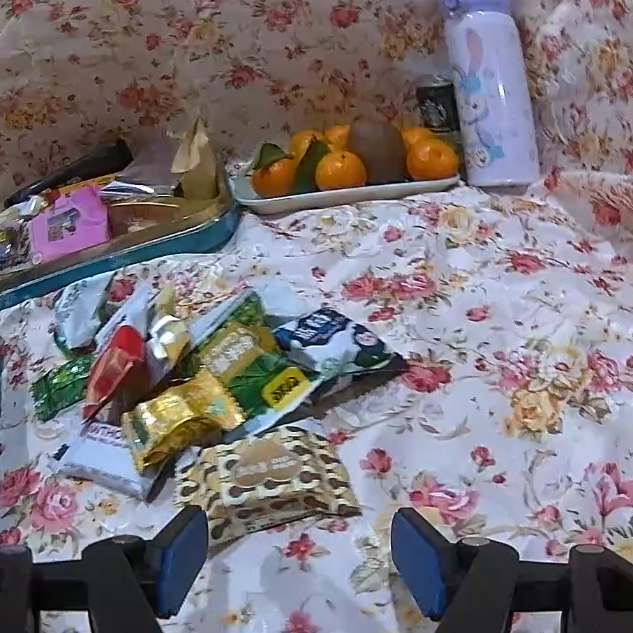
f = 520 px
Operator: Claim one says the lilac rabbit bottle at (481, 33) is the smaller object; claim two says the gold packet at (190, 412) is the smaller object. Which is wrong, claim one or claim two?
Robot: Claim one
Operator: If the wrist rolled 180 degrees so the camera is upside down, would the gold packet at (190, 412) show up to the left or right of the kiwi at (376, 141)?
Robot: Right
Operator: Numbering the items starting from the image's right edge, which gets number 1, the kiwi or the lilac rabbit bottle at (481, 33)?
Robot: The lilac rabbit bottle
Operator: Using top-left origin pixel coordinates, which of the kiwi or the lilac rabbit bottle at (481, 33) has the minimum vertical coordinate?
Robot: The lilac rabbit bottle
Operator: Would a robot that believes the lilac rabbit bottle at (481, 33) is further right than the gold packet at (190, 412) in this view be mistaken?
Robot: No
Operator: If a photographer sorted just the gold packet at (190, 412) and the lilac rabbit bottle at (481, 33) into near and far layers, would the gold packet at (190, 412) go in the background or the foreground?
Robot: The foreground
